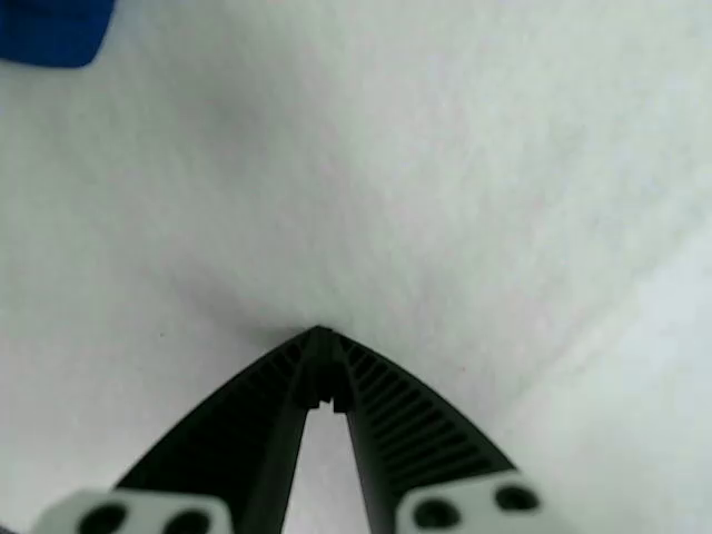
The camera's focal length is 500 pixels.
A straight line from the bare white table seen at 445,167 to the spot at pixel 704,427 would be 94mm long.
A straight line from the spot at pixel 669,399 to the spot at pixel 603,277 would be 38mm long.
A straight line from the spot at pixel 607,424 to the spot at pixel 481,396 would be 32mm long.
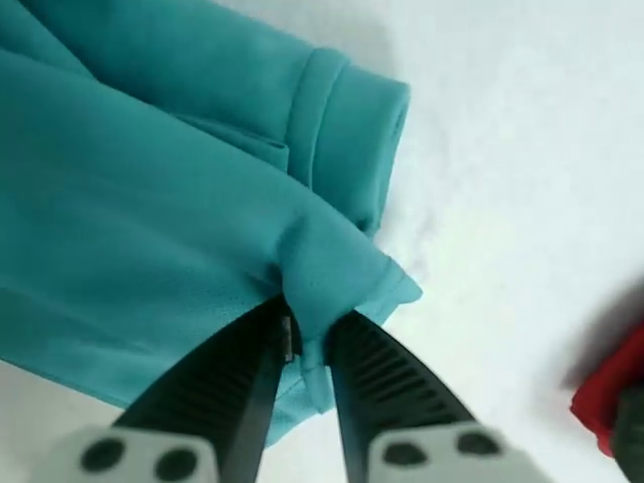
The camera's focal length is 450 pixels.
A straight line from the spot at pixel 350,293 to the red shirt seen at 609,397 would be 107mm long.
A straight line from the spot at pixel 482,403 to the spot at pixel 309,59 would be 147mm long.
A straight line from the spot at pixel 571,97 to the spot at pixel 419,464 would be 107mm long.
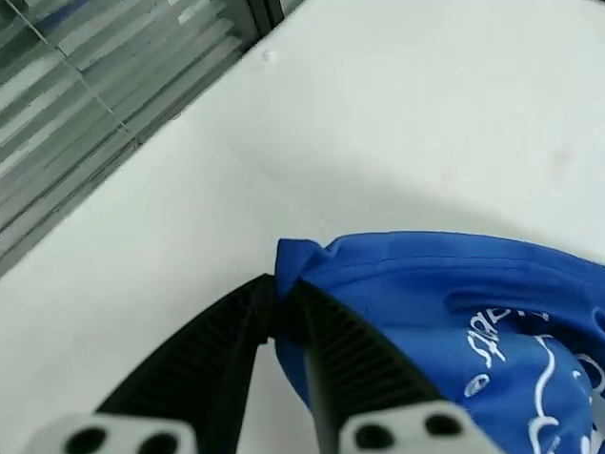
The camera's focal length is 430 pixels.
A straight line from the spot at pixel 41,63 to the spot at pixel 156,133 would be 107mm long.
A straight line from the spot at pixel 185,252 to the spot at pixel 564,202 would be 292mm long.
A straight line from the spot at pixel 319,117 to the spot at pixel 266,161 would be 63mm long.
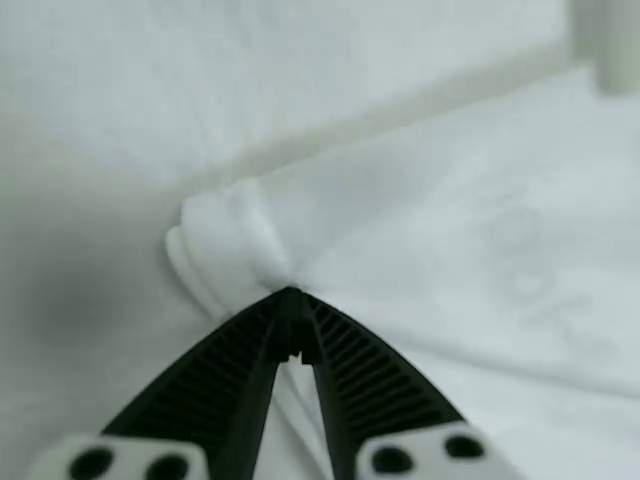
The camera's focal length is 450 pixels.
A straight line from the spot at pixel 257,307 to the spot at pixel 284,338 would be 11mm long.
A straight line from the spot at pixel 381,317 to the spot at pixel 152,118 would be 90mm long.
A straight line from the spot at pixel 363,346 to the spot at pixel 93,403 would be 95mm long.
